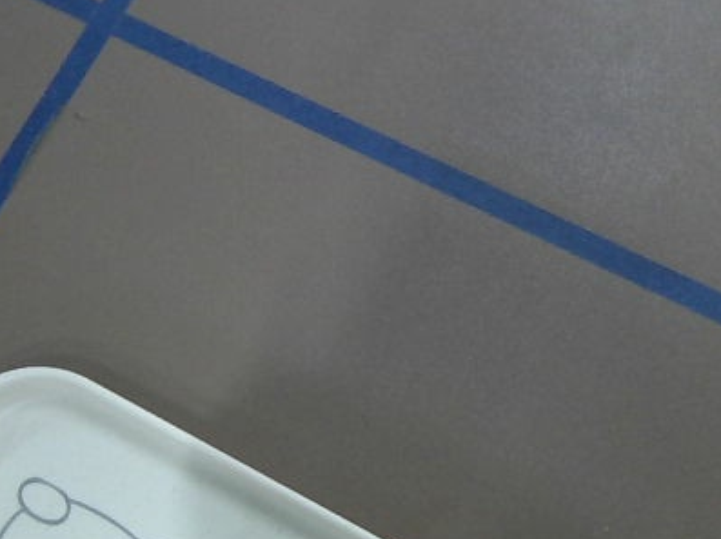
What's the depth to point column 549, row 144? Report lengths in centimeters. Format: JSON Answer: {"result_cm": 29.4}
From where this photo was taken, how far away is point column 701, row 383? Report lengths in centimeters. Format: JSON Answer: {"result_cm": 27.4}
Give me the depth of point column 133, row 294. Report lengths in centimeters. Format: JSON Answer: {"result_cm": 28.0}
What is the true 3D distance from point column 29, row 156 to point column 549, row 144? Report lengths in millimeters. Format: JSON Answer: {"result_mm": 180}
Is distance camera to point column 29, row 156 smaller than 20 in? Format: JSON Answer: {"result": true}
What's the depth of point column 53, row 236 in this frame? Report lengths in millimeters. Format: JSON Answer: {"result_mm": 285}
